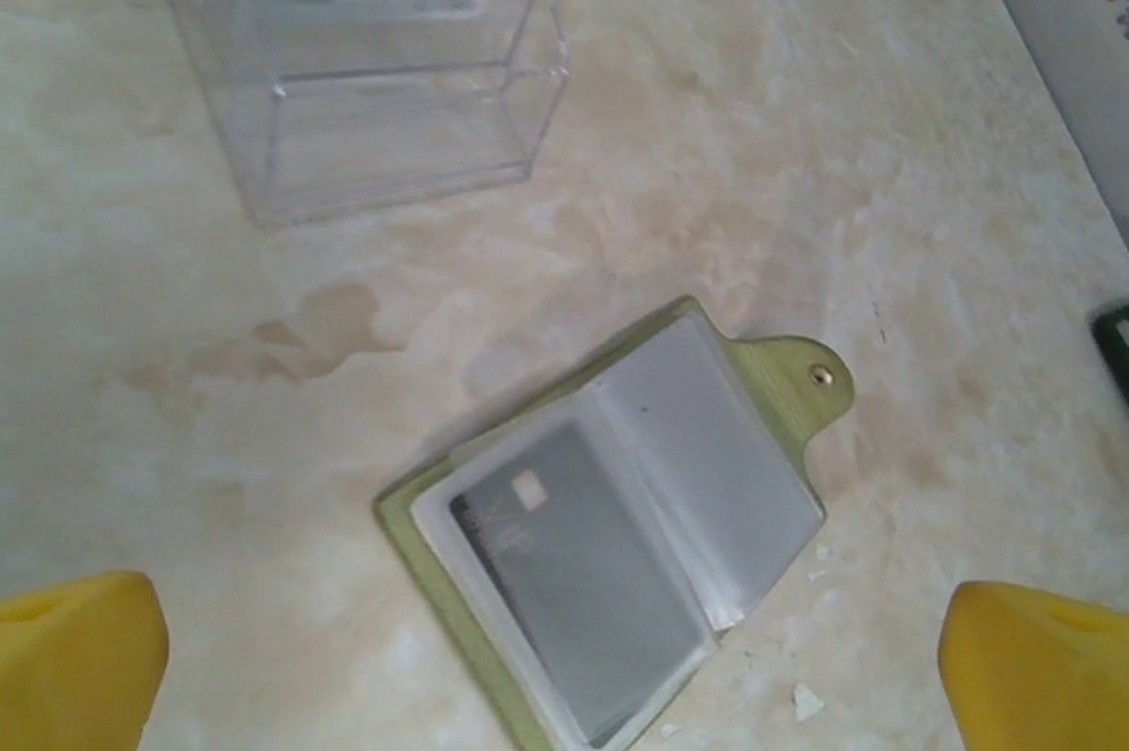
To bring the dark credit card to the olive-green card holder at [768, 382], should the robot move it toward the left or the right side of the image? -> Right
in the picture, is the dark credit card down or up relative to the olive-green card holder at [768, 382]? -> Down
